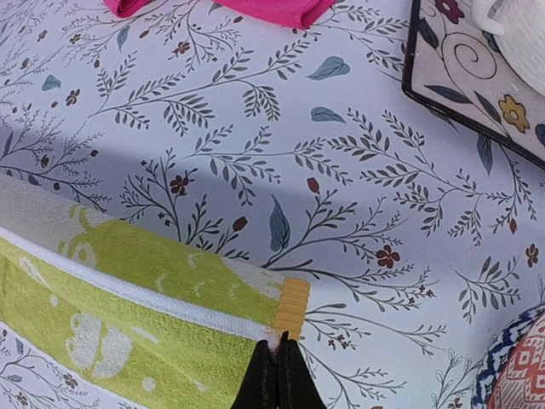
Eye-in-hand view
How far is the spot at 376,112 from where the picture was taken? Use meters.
Roughly 0.182 meters.
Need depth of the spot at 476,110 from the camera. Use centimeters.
16.3 centimeters.
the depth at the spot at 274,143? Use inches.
Around 7.2 inches.
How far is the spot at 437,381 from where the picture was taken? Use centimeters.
It's 14.8 centimeters away.
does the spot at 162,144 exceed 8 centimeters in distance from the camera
yes
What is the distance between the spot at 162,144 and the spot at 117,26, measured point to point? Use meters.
About 0.148 meters.
